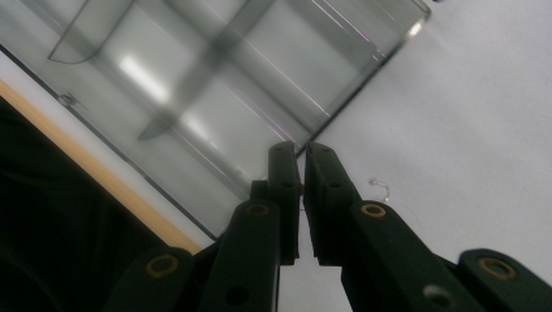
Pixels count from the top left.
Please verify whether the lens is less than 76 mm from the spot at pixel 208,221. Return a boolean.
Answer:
False
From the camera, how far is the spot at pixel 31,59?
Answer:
~160 mm
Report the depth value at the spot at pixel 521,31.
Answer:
~137 mm
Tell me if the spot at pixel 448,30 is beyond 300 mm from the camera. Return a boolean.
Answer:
False
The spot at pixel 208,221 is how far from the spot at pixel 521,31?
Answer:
~191 mm
